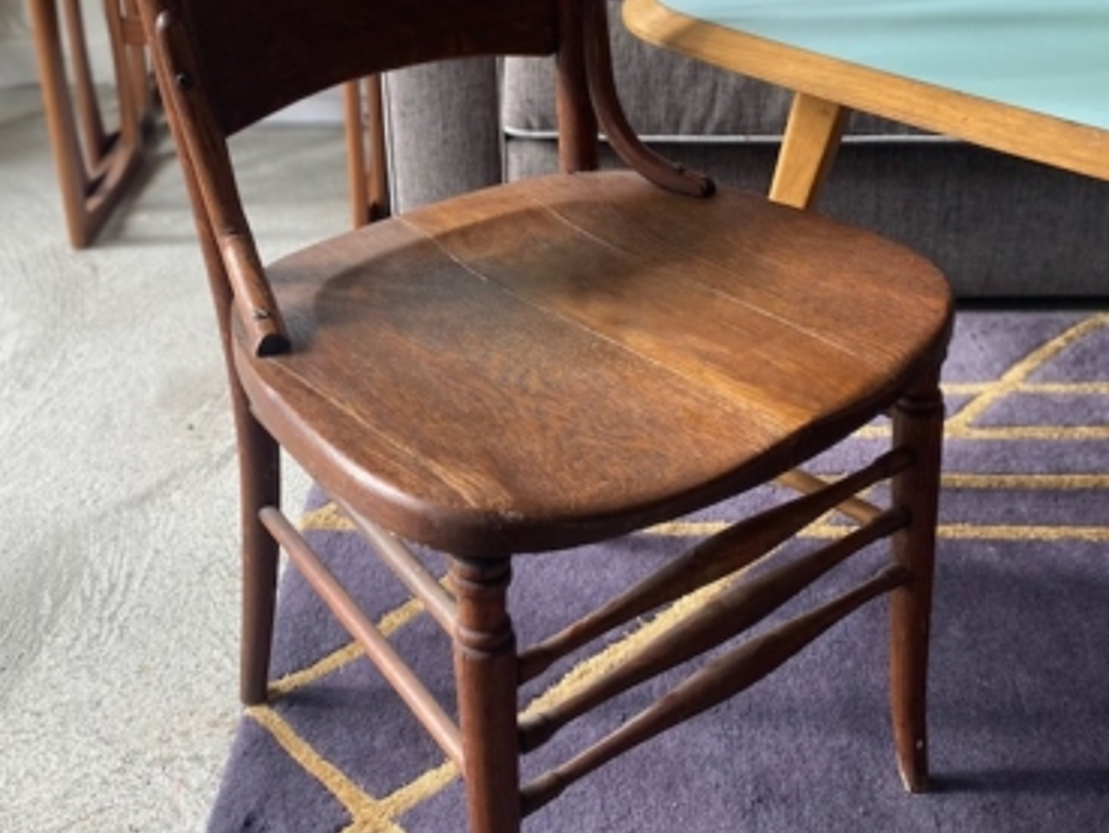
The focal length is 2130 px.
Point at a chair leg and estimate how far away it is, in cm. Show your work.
Pixel: (921, 566)
Endpoints: (909, 789), (927, 377)
Apparent span = sqrt((927 - 909)^2 + (789 - 377)^2) = 412 px
True span ≈ 31.9 cm
Depth = focal length * true span / apparent span = 2130 * 31.9 / 412 = 164.9 cm
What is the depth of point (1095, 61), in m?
1.549
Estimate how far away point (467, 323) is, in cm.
157.2
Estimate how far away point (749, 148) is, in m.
2.140
